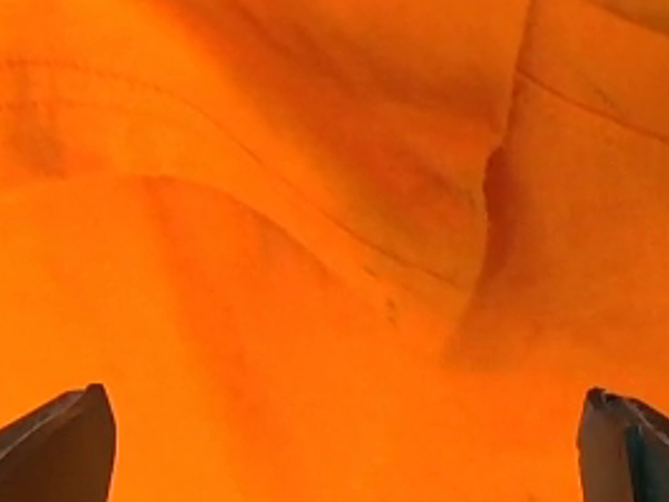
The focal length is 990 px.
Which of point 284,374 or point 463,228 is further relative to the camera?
point 284,374

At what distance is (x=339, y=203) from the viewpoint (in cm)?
16.3

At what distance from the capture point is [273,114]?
0.167m

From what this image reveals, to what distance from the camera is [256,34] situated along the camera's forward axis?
6.91 inches

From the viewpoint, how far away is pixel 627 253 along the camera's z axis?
6.58 inches

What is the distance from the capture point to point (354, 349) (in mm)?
187

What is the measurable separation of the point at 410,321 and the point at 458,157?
2.9cm

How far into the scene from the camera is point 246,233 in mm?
188

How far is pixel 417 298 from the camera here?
168 mm

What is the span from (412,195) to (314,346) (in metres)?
0.042

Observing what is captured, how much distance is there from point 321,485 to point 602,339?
0.064 metres

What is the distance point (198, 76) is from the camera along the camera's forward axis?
0.554 ft

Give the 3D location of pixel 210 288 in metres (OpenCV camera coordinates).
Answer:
(-0.024, 0.008, 0.194)

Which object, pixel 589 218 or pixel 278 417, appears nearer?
pixel 589 218

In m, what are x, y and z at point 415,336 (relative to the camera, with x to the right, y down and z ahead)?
(0.014, 0.015, 0.173)

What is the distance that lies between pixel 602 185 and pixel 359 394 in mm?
61

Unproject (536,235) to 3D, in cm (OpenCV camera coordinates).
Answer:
(3.5, -0.2, 17.2)

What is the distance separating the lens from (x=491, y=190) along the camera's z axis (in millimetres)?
173

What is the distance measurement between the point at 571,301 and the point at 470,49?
0.154 feet

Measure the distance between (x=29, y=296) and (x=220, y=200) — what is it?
0.050 metres
